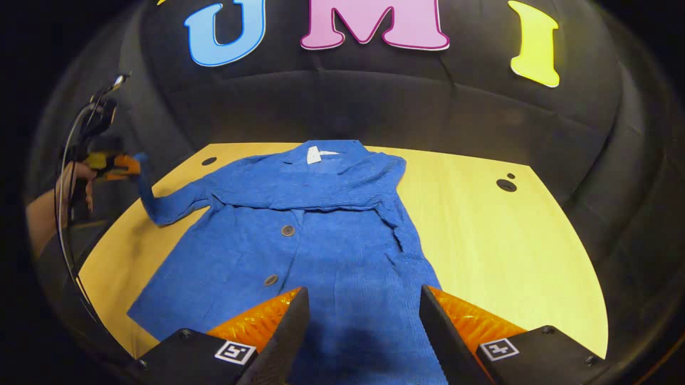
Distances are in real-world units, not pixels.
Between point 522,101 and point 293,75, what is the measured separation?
60.7cm

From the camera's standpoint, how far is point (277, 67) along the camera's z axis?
51.8 cm

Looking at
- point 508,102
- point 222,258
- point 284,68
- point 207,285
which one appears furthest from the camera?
point 284,68

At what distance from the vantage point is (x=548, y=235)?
11.90 inches

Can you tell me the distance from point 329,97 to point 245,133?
33.5 cm

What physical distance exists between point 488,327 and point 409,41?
576 millimetres

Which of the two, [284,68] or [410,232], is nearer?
[410,232]

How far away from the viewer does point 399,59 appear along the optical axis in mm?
443

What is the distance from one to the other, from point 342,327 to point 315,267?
104 mm

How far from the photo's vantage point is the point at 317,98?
0.573 meters

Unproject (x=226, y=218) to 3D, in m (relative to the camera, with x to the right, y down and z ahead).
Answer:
(-0.221, 0.052, 0.391)

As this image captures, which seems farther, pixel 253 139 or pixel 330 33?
pixel 253 139

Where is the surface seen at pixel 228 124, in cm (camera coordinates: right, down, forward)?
(-40.1, -27.0, 69.6)

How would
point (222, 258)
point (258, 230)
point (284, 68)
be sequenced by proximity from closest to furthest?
point (222, 258), point (258, 230), point (284, 68)

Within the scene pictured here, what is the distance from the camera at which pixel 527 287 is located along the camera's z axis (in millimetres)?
225

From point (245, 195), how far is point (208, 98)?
48.0 cm

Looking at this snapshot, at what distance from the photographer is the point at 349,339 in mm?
198

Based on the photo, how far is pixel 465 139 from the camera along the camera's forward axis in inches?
21.78

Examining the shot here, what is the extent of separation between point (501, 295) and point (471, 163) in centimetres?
43.7

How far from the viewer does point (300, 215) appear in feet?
1.249

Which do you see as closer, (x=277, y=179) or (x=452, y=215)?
(x=452, y=215)

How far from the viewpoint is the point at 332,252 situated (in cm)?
31.9

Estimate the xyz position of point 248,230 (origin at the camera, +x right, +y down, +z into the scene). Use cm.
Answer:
(-16.0, 7.0, 36.1)
